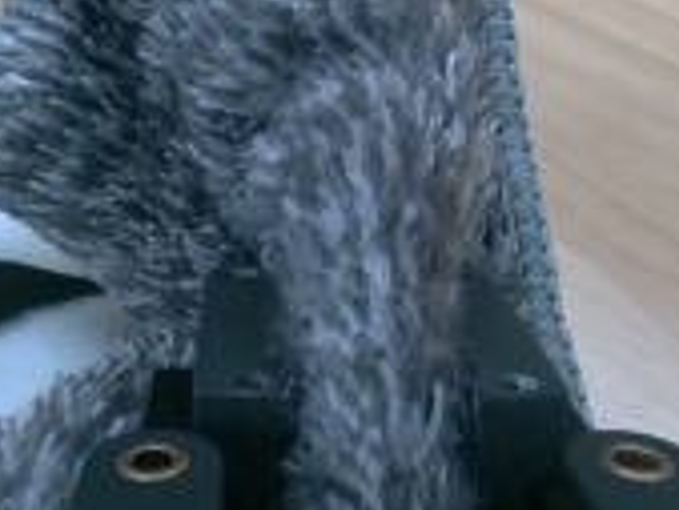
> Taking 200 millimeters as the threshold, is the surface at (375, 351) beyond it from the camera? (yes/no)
No
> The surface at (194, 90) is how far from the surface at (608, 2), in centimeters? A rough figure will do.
20 centimeters
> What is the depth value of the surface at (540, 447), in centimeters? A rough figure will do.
8 centimeters
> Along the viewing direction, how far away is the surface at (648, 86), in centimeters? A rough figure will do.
24 centimeters
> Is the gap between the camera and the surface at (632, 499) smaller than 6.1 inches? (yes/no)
Yes
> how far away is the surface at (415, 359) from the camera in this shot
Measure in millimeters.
78 millimeters
